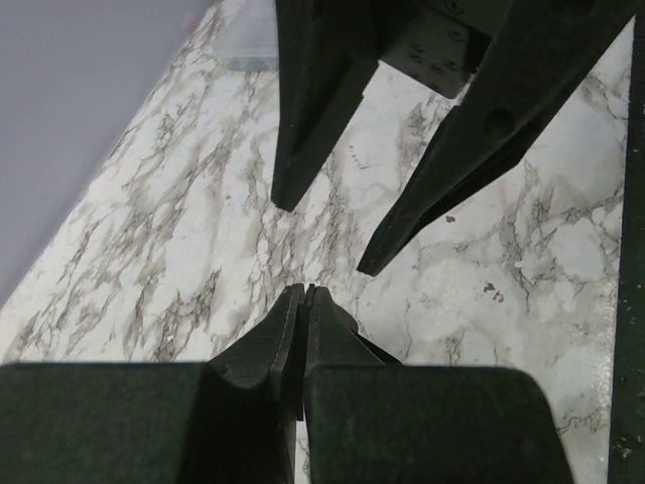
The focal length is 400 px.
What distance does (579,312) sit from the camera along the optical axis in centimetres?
30.8

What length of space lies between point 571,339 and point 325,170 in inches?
11.87

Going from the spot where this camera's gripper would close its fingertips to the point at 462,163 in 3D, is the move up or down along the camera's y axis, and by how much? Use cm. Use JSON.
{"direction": "up", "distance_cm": 4.3}

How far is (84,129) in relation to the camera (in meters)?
0.626

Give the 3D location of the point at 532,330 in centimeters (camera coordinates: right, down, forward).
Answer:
(16.5, 6.6, 31.3)

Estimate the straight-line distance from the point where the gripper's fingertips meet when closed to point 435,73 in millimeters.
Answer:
100

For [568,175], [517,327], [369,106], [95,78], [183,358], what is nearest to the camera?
[517,327]

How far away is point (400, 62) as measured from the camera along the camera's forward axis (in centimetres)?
16.1

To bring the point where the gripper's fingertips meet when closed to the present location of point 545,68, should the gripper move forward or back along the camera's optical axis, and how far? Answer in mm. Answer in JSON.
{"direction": "back", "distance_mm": 64}

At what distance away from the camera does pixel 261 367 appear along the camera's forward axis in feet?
0.249

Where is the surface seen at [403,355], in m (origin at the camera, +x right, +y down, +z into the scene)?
(0.066, 0.093, 0.337)

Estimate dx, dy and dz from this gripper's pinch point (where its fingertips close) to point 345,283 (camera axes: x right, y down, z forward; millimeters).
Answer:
(26, 17, 240)

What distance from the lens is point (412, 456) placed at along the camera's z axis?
3.0cm

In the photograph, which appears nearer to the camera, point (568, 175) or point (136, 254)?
point (568, 175)

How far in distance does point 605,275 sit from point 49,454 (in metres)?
0.376

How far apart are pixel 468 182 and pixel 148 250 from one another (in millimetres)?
454

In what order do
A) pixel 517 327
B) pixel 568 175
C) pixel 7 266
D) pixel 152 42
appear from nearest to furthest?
pixel 517 327
pixel 568 175
pixel 7 266
pixel 152 42

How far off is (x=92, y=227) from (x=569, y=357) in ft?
1.978

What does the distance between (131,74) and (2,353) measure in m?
0.481

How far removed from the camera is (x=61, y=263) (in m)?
0.553

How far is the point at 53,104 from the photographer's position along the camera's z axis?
0.580m

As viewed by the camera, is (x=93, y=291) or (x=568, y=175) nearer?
(x=568, y=175)

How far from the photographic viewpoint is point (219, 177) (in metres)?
0.528

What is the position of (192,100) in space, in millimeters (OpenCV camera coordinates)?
(-218, -241, 645)

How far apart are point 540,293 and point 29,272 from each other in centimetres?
65.6

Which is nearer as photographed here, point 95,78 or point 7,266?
point 7,266

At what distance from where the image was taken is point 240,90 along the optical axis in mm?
613
